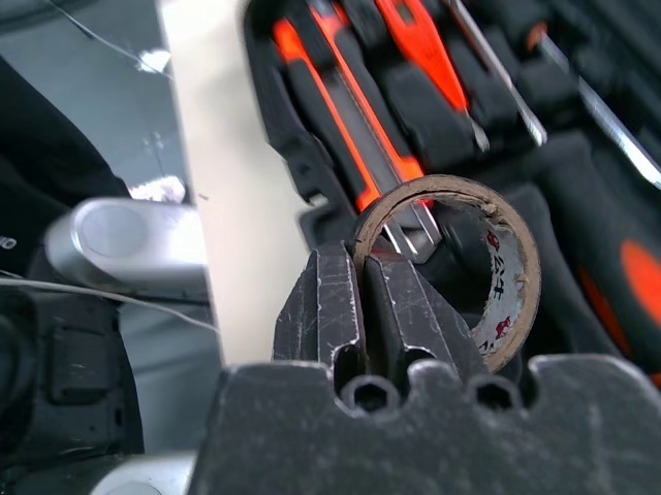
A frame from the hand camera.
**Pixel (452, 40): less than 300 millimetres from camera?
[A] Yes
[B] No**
A

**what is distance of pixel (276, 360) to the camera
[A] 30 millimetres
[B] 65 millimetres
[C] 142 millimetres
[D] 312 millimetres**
B

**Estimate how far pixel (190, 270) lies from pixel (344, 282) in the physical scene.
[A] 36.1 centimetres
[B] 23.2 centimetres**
A

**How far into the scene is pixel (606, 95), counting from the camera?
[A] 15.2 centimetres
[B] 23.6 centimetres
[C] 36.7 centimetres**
A

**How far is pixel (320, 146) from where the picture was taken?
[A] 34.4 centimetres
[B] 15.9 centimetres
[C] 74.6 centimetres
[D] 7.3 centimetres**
B

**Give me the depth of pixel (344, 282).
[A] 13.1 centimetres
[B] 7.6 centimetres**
B

